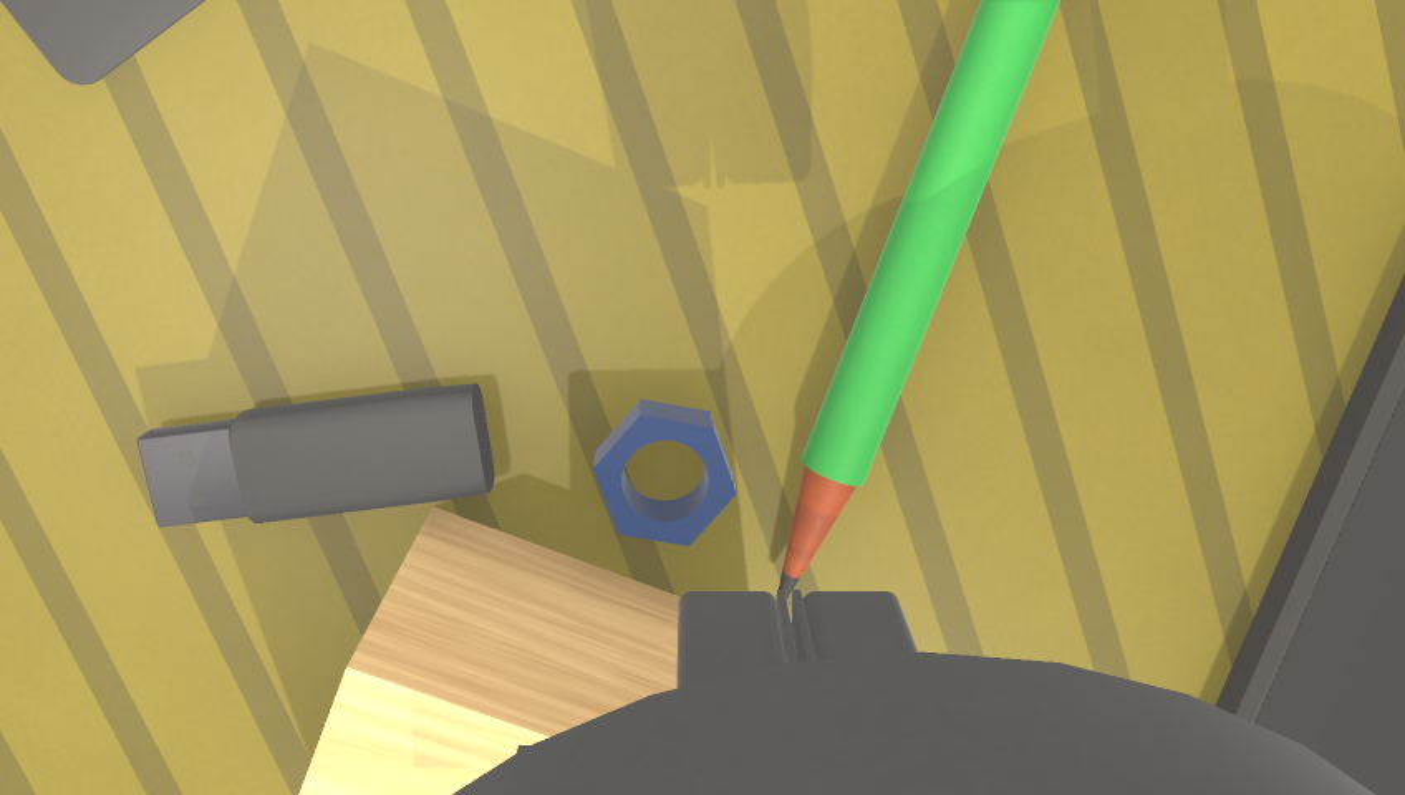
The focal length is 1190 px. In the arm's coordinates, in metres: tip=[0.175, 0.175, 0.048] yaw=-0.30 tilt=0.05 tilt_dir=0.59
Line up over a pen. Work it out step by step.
Pen: at (915, 265)
Spot straight below the gripper: (753, 514)
Error right in the image ≈ 0.018 m
Error up in the image ≈ 0.035 m
Image right, in the arm's axes = (cos(yaw), sin(yaw)) = (cos(-0.30), sin(-0.30)) = (0.955, -0.296)
Image up, in the arm's axes = (-sin(yaw), cos(yaw)) = (0.296, 0.955)
Move = error right × image right + error up × image up = 0.018 × (0.955, -0.296) + 0.035 × (0.296, 0.955) = (0.028, 0.028) m
Goal = tip + move = (0.175, 0.175) + (0.028, 0.028) = (0.203, 0.203) m
Distance to move = √(0.028² + 0.028²) = 0.040 m
Lined up before the move (within 0.02 m)? 0.040 ≥ 0.02, so no
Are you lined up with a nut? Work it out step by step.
Nut: at (653, 512)
Spot straight below the gripper: (753, 514)
Error right in the image ≈ -0.014 m
Error up in the image ≈ 0.003 m
Image right, in the arm's axes = (cos(yaw), sin(yaw)) = (cos(-0.30), sin(-0.30)) = (0.955, -0.296)
Image up, in the arm's axes = (-sin(yaw), cos(yaw)) = (0.296, 0.955)
Move = error right × image right + error up × image up = -0.014 × (0.955, -0.296) + 0.003 × (0.296, 0.955) = (-0.012, 0.007) m
Goal = tip + move = (0.175, 0.175) + (-0.012, 0.007) = (0.163, 0.182) m
Distance to move = √((-0.012)² + 0.007²) = 0.014 m
Lined up (within 0.02 m)? 0.014 < 0.02, so yes
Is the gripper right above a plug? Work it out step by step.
Plug: at (322, 457)
Spot straight below the gripper: (753, 514)
Error right in the image ≈ -0.055 m
Error up in the image ≈ 0.011 m
Image right, in the arm's axes = (cos(yaw), sin(yaw)) = (cos(-0.30), sin(-0.30)) = (0.955, -0.296)
Image up, in the arm's axes = (-sin(yaw), cos(yaw)) = (0.296, 0.955)
Move = error right × image right + error up × image up = -0.055 × (0.955, -0.296) + 0.011 × (0.296, 0.955) = (-0.049, 0.027) m
Goal = tip + move = (0.175, 0.175) + (-0.049, 0.027) = (0.126, 0.202) m
Distance to move = √((-0.049)² + 0.027²) = 0.056 m
Lined up (within 0.02 m)? 0.056 ≥ 0.02, so no
